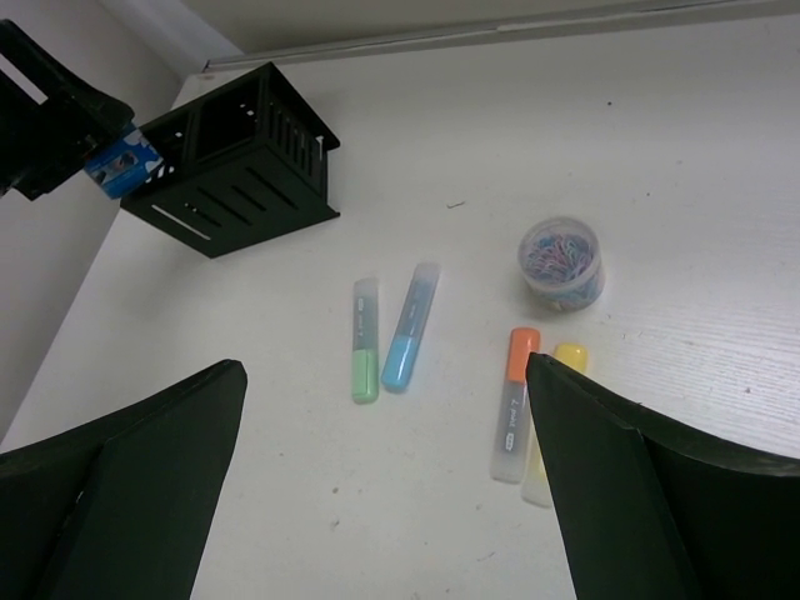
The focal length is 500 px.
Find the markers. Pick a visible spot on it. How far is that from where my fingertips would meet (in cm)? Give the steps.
Where the fingertips would meet: at (384, 367), depth ≈ 14.9 cm
Markers: at (411, 326), depth ≈ 44.1 cm
Forward = object depth − fingertip depth = 44.1 − 14.9 = 29.2 cm
Right of the fingertips ≈ 1.4 cm
Down from the fingertips ≈ 0.2 cm
Distance = √(forward² + right² + down²) = √(29.2² + 1.4² + 0.2²) = 29.2 cm
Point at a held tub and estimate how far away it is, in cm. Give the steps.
Location: (121, 164)
Edge pixels: (100, 186), (149, 143)
Size in the image = √((149 − 100)² + (186 − 143)²) = 65 px
Physical size ≈ 6.1 cm
Depth = focal length × physical size / size in the image = 500 × 6.1 / 65 = 46.9 cm
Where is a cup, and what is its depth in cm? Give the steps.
Location: (561, 263)
Edge pixels: (550, 218), (571, 310)
Size in the image = √((571 − 550)² + (310 − 218)²) = 94 px
Physical size ≈ 7.4 cm
Depth = focal length × physical size / size in the image = 500 × 7.4 / 94 = 39.4 cm
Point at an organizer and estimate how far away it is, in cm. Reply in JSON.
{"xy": [250, 169], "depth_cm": 46.8}
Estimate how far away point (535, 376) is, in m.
0.14
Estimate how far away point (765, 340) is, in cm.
33.1
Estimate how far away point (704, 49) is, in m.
0.43
